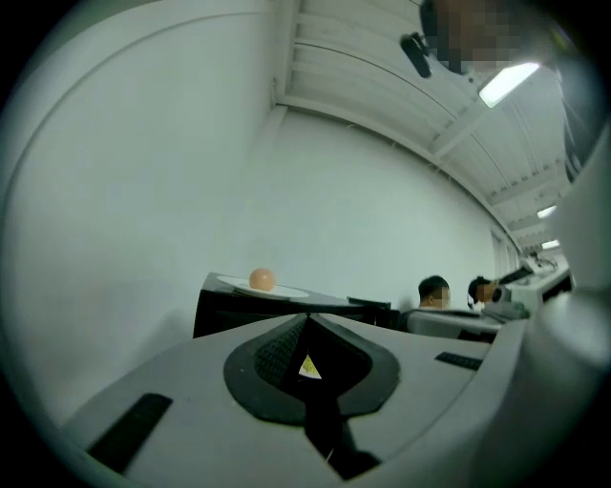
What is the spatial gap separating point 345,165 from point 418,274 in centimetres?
112.4

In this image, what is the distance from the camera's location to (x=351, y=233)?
100.7 cm

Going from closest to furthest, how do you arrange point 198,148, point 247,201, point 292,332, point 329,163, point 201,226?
point 292,332 < point 198,148 < point 201,226 < point 247,201 < point 329,163

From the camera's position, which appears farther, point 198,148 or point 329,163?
point 329,163

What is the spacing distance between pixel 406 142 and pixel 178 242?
78.60 inches

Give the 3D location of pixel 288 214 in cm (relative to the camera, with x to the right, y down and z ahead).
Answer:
(-12.2, -18.6, 96.4)

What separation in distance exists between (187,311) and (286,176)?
1.05 m

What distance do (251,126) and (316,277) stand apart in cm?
117.5

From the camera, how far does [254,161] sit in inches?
37.29

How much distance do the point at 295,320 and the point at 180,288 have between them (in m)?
0.72

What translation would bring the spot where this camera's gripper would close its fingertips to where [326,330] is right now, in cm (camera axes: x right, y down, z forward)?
(0.5, 0.4, -2.5)

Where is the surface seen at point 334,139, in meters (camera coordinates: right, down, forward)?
(0.256, -0.943, 1.144)

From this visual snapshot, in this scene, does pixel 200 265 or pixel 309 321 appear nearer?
pixel 309 321

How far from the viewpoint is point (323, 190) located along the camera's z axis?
3.389 feet

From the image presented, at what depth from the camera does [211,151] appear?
0.54 m

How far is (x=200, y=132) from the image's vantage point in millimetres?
433

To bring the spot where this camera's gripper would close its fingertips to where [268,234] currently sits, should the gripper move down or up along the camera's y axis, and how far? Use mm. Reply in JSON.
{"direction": "up", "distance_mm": 101}

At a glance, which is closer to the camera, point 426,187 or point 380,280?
point 380,280

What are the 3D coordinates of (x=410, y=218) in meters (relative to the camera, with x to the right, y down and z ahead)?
(0.930, -0.210, 1.114)

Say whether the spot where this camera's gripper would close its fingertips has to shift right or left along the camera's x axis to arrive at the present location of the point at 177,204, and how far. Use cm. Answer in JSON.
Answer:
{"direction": "left", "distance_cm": 50.5}

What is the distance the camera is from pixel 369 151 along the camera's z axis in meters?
1.18

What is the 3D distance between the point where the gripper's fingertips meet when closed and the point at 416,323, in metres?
0.10

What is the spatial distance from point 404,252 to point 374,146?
1.06 m

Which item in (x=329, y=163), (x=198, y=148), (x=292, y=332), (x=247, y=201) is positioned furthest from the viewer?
(x=329, y=163)

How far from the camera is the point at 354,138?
1.19 m

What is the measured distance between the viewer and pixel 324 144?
1117mm

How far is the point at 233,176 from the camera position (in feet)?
2.71
